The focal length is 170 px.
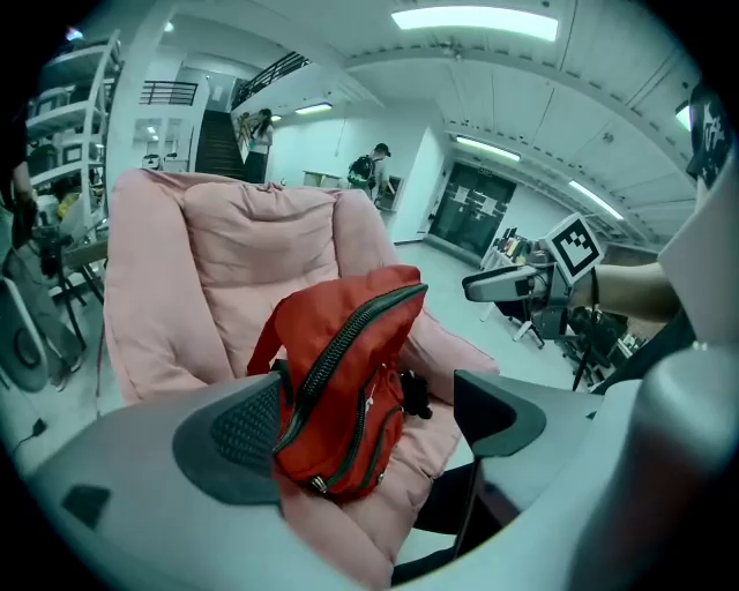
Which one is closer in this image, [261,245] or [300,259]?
[261,245]

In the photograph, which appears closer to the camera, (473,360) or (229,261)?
(229,261)

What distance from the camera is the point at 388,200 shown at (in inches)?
117.85

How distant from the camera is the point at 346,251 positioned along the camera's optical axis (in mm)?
499

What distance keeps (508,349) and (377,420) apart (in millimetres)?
2069

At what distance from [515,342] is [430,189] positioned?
3547 mm

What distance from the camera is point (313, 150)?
3.486 meters

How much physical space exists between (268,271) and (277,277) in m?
0.029

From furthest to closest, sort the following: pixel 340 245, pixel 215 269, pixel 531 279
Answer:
1. pixel 340 245
2. pixel 215 269
3. pixel 531 279

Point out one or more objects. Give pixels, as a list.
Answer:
- backpack [345,380]

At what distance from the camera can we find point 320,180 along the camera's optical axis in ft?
11.281

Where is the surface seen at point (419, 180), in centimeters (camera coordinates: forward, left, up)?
(306.7, -98.9, 225.6)

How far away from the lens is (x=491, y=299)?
18.7 centimetres

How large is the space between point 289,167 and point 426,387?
5.716m

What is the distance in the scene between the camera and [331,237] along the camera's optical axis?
491mm

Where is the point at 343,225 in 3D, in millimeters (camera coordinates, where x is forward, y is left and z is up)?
(491, 78, 199)

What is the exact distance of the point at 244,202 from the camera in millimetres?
273

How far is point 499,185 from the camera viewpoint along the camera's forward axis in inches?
137.18
